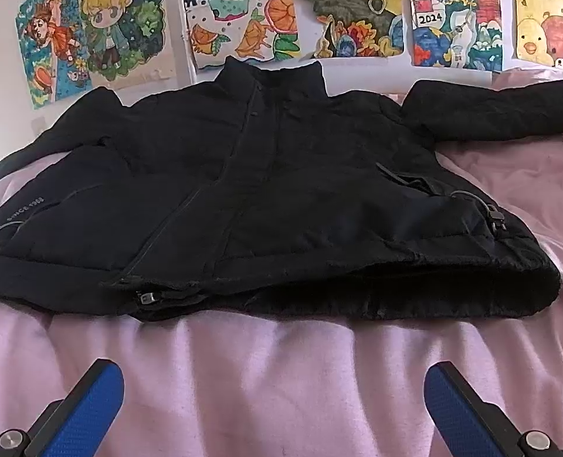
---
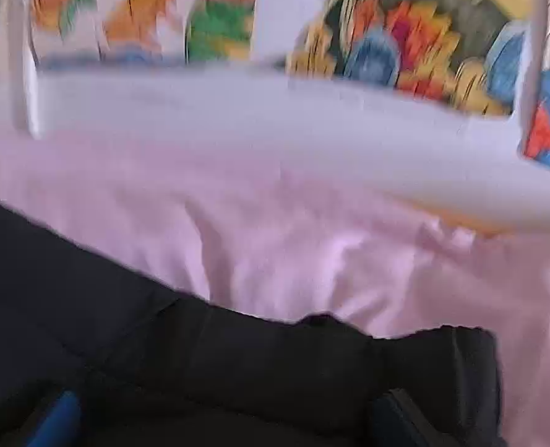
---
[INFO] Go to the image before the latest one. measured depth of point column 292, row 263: 19.0 centimetres
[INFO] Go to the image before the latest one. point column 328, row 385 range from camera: 14.8 centimetres
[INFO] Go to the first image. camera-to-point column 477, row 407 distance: 7.7 centimetres
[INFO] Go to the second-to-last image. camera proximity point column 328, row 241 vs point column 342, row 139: point column 328, row 241
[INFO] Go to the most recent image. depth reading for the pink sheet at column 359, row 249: 25.2 centimetres
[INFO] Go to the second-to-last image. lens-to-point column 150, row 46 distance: 81.8 centimetres
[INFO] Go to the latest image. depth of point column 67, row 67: 36.4 centimetres
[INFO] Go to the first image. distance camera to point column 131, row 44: 81.3 centimetres
